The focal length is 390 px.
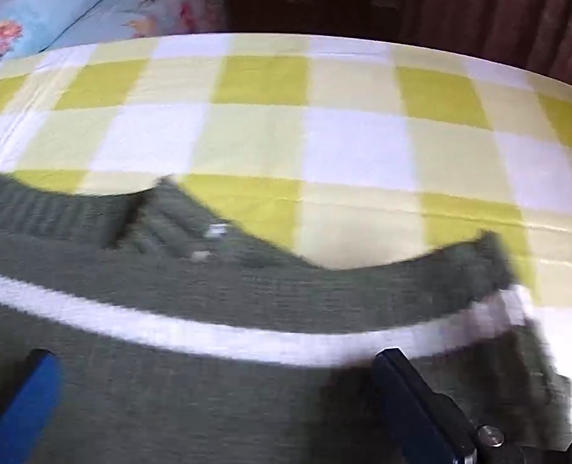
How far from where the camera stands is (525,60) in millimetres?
507

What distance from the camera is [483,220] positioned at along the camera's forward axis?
0.172 m

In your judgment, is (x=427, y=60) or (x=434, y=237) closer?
(x=434, y=237)

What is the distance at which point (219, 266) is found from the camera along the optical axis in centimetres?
13.0

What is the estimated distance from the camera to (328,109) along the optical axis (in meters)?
0.214

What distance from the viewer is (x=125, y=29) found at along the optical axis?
28.53 inches

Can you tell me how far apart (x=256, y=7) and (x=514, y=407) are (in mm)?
1331

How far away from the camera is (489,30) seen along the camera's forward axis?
2.043 ft

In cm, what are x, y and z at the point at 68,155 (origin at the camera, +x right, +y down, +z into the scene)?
(-12.3, -4.5, 19.7)

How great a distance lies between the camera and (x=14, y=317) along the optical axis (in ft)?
0.393

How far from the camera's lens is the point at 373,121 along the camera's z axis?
20.8 cm

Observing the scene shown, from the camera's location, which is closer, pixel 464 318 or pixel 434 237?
pixel 464 318

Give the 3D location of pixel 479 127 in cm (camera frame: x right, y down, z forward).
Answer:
(11.8, -6.2, 20.9)

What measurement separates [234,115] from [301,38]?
3.92 inches

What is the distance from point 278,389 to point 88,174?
0.151m

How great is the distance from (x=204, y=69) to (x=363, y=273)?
0.593 feet

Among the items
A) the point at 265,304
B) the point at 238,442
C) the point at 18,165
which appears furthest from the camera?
the point at 18,165

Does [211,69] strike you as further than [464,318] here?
Yes

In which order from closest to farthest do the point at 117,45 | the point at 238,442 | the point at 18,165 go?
the point at 238,442, the point at 18,165, the point at 117,45

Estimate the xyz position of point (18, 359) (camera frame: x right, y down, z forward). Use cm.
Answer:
(-9.3, 4.6, 11.0)

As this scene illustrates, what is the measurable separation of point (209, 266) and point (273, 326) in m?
0.030

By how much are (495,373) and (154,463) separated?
0.349 ft

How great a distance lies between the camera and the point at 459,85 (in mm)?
233
